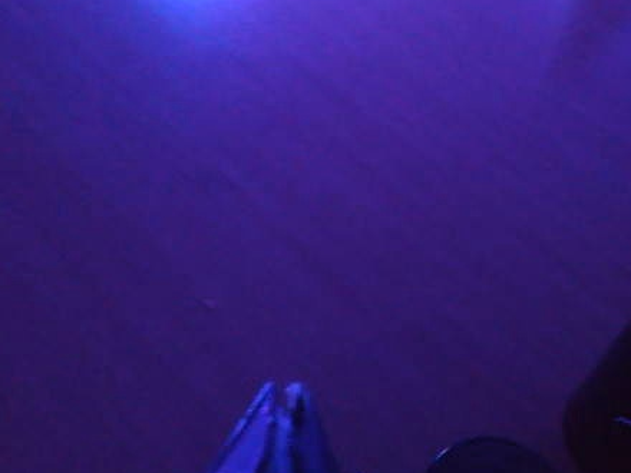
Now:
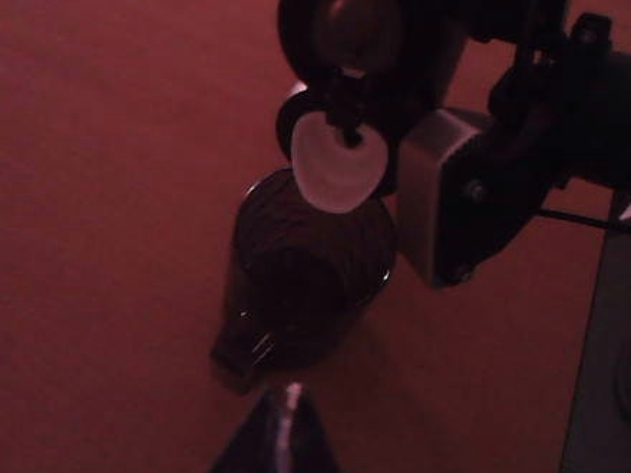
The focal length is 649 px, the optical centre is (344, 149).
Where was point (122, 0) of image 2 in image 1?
[381, 210]
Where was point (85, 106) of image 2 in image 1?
[332, 307]
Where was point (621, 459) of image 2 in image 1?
out of view
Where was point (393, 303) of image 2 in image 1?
out of view
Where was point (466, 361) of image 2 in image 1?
out of view
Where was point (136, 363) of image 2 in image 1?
out of view
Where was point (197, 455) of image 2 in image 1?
out of view
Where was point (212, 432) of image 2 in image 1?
out of view
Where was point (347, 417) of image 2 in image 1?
out of view
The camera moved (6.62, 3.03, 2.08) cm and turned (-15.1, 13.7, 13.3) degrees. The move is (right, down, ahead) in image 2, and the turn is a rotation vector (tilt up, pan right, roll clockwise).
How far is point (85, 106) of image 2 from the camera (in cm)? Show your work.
Match in image 1: (332, 307)
Lens distortion: small
Corrected for the turn = (332, 307) rotated by (15.1, -13.7, -13.3) degrees = (194, 152)
Disparity in x = 194 - 85 = 109 px
Pixels from centre = 194 - 344 = -150 px
Depth = (focal length * move right - pixels from centre * move ahead) / disparity = (649 * 6.62 - (-150) * 2.08) / 109 = (4296.38 - (-312)) / 109 = 4608.38 / 109 = 42.3 cm
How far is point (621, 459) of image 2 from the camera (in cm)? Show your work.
Match in image 1: out of view, so can't triangulate
Estimated depth ≈ 114.1 cm
